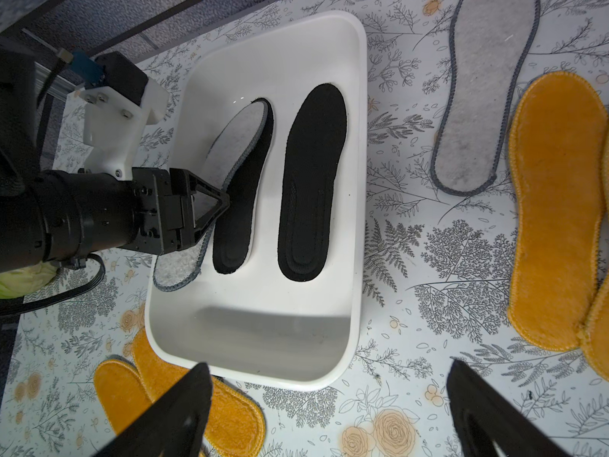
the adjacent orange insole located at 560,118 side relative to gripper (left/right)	right
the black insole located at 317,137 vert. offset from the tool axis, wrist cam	1.7 in up
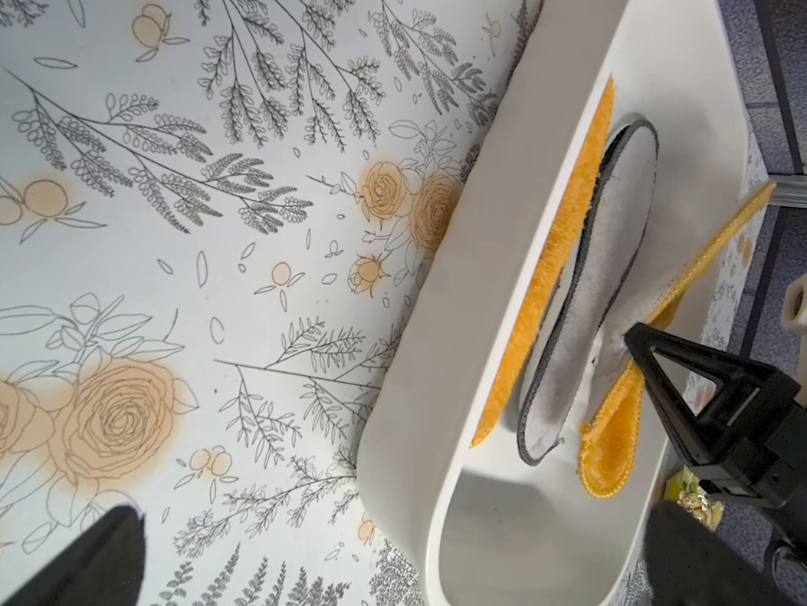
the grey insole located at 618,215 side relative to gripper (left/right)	right
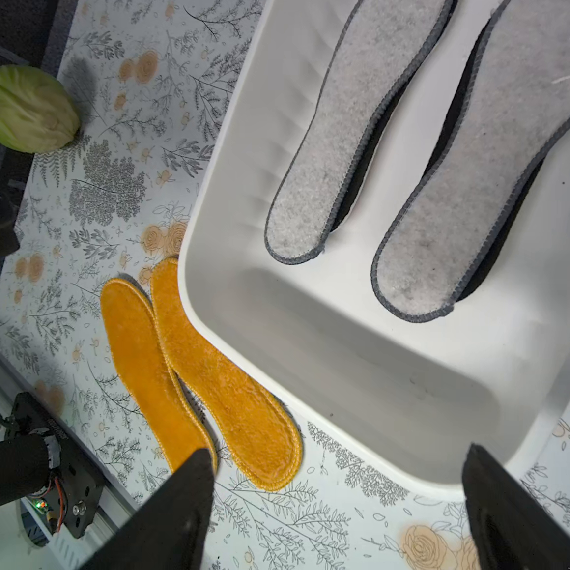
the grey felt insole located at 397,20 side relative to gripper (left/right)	right
